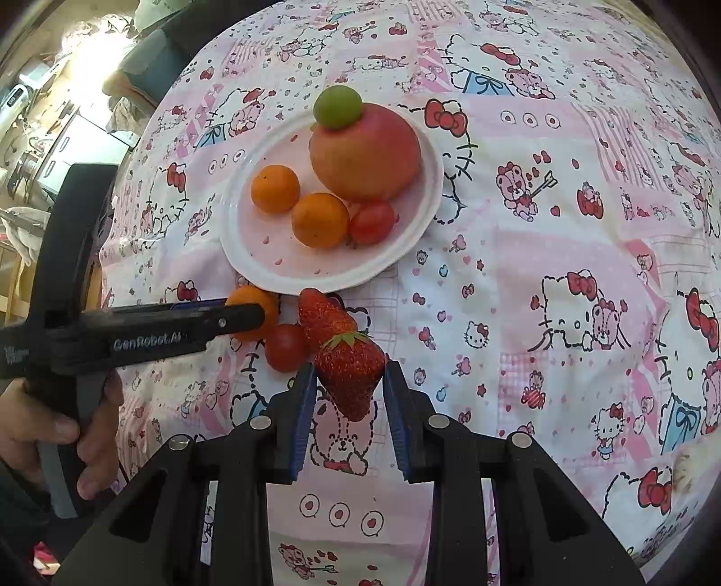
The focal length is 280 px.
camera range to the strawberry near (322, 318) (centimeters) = 16.5
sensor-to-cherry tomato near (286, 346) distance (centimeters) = 17.9
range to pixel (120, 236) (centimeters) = 32.1
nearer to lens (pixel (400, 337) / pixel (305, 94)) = pixel (400, 337)
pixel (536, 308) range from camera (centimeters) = 14.3
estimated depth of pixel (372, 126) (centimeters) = 15.5
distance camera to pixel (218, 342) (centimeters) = 22.3
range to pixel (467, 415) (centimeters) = 14.5
